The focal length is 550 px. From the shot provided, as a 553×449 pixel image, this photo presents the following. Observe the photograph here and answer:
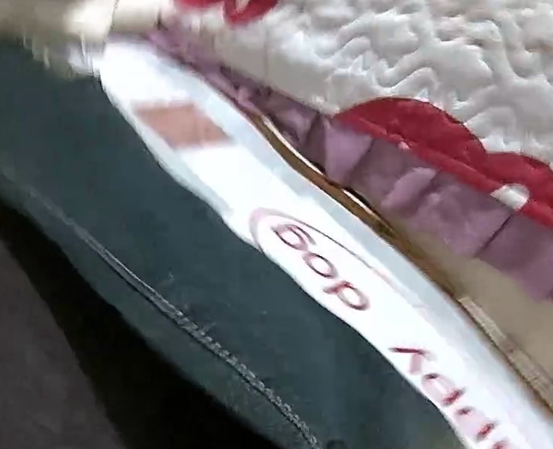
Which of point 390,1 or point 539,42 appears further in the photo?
point 390,1

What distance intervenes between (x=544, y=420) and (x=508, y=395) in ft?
0.10

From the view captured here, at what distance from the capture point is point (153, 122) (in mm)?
400

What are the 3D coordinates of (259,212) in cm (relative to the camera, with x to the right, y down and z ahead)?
(-1.1, -0.8, 36.2)

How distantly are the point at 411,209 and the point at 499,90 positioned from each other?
11.3cm

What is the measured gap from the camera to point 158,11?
22.00 inches

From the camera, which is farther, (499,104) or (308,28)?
(308,28)

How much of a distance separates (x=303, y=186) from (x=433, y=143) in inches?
3.97

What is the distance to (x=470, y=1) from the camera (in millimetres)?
358

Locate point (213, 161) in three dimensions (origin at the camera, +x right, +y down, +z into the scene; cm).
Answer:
(-4.4, -4.5, 39.0)

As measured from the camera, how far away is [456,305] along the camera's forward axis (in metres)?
0.37

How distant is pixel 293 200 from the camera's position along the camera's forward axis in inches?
15.40

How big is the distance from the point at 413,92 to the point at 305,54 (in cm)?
10.6

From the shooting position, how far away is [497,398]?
1.003ft

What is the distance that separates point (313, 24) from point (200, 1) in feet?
0.47

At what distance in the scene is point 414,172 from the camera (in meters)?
0.41

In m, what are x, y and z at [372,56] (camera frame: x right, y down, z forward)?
(0.072, -0.133, 0.415)

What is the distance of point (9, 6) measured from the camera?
0.43 meters

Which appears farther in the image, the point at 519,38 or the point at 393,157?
the point at 393,157

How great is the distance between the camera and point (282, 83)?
18.68 inches

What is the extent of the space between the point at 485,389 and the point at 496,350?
5.0 cm
